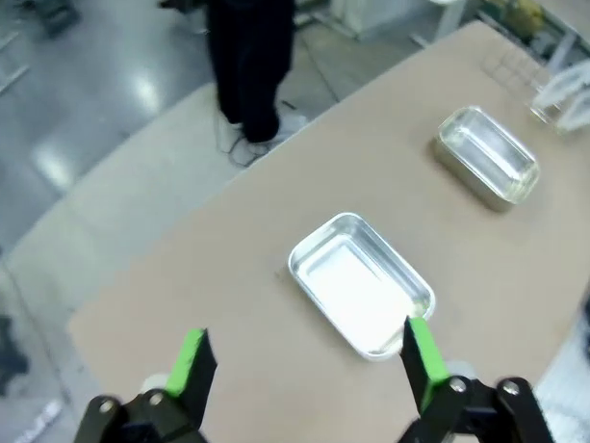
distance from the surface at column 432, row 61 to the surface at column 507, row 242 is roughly 43.3 cm
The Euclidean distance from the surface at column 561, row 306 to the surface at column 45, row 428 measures 189.1 cm.
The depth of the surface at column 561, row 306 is 47.4 cm.
